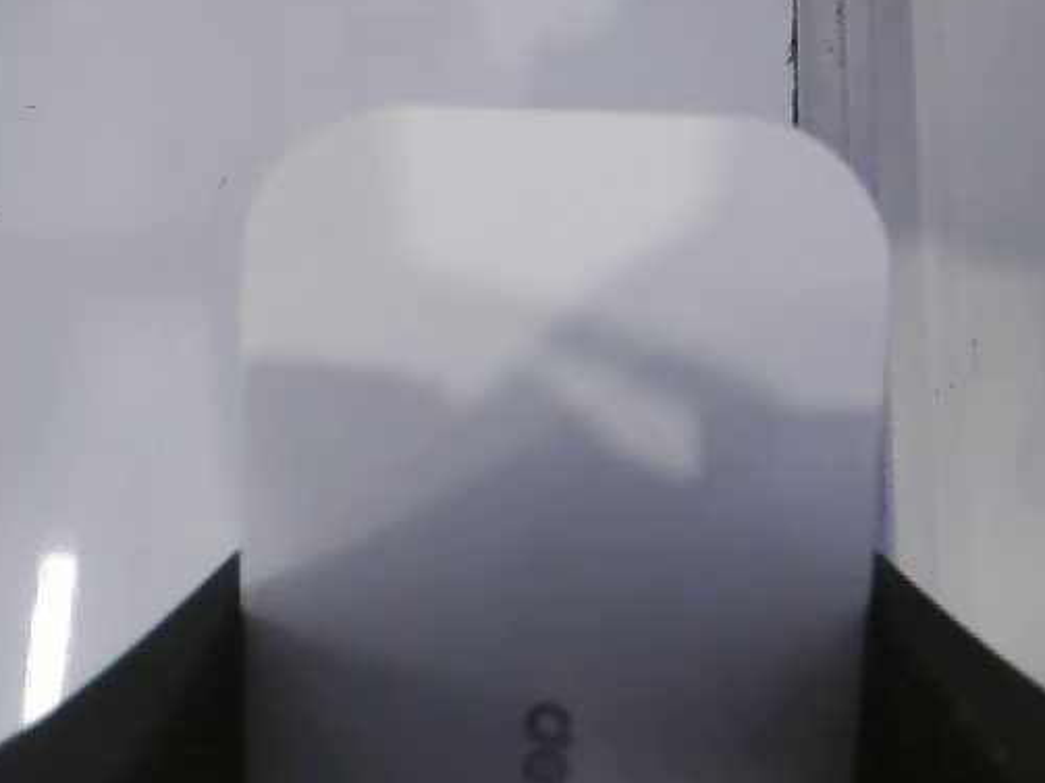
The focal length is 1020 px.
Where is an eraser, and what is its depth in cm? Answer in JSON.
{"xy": [561, 401], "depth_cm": 9.6}
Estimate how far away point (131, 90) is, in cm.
27.8
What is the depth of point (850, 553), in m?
0.098
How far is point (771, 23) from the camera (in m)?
0.258
